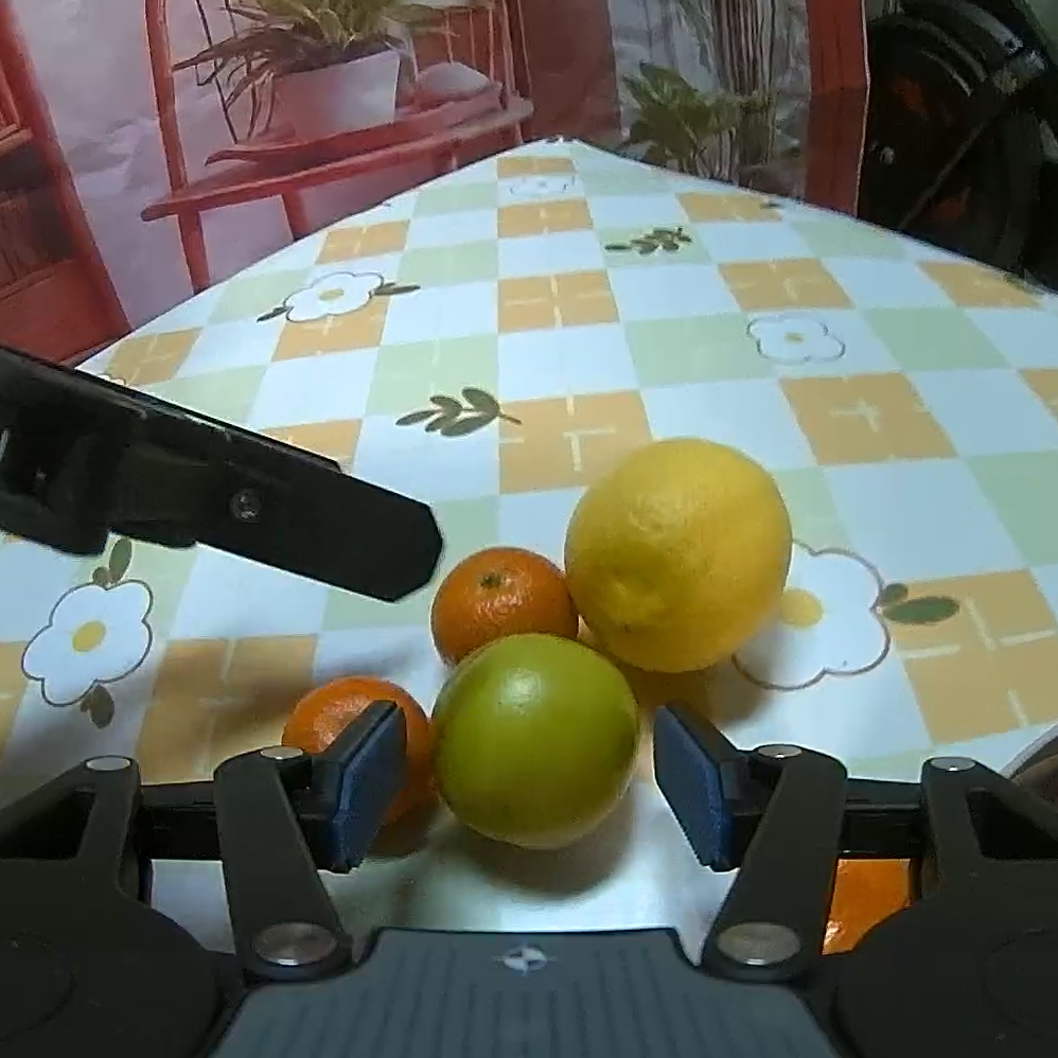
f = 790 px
### Let's figure out how wide the green fruit located at (534, 740) is. Give it in centimeters. Number only.
3.8

### Distance between the green fruit located at (534, 740) and the big yellow citrus located at (677, 556) please
Give it in centimeters. Number only.
5.8

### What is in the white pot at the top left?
It is a leafy green plant.

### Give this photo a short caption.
Robot gripper reaching for citrus fruit

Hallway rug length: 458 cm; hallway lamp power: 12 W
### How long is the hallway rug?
The hallway rug is 458 cm long.

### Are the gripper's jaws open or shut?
Open

